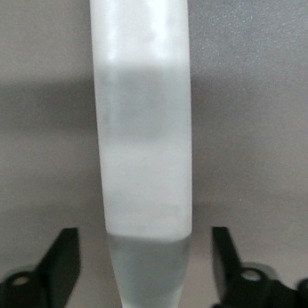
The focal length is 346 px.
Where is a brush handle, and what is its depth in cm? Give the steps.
Pixel: (141, 142)
Endpoints: (98, 138), (191, 134)
Size in pixels = sqrt((191 - 98)^2 + (138 - 134)^2) = 93 px
Actual size ≈ 3.9 cm
Depth = focal length * actual size / size in pixels = 346 * 3.9 / 93 = 14.5 cm
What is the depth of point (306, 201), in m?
0.190
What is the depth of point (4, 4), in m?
0.178
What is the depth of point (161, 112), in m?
0.134
